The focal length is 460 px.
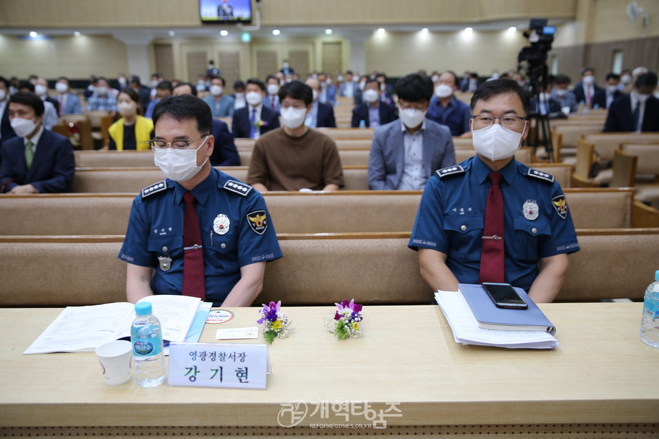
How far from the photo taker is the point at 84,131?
7.54 metres

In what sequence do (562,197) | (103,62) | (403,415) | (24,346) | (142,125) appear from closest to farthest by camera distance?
(403,415) < (24,346) < (562,197) < (142,125) < (103,62)

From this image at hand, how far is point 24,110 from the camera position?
130 inches

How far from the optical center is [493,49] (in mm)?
17953

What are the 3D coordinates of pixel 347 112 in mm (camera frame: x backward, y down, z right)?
(-9320, -2157, 368)

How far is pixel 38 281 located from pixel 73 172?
165 centimetres

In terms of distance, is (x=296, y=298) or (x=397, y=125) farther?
(x=397, y=125)

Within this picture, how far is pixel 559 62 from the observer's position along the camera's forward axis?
15.7 m

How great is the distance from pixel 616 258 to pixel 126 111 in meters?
4.22

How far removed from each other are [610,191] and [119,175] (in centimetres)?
328

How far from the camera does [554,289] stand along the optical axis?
1.83 metres

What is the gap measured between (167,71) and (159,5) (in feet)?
13.3

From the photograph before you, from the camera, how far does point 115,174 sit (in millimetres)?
3400

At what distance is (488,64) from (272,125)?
15.5 m

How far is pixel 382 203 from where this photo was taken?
2.69 meters

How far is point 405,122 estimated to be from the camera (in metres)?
3.19

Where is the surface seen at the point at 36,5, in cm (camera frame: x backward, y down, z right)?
(-1432, -664, -909)

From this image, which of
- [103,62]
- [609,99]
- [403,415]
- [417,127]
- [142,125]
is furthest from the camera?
[103,62]

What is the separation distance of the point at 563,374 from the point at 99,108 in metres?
12.1

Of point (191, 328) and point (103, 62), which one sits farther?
point (103, 62)

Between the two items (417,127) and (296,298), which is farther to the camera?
(417,127)

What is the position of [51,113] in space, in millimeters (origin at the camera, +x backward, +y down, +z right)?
(-6543, -1505, -3940)

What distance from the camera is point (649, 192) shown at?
3.84m
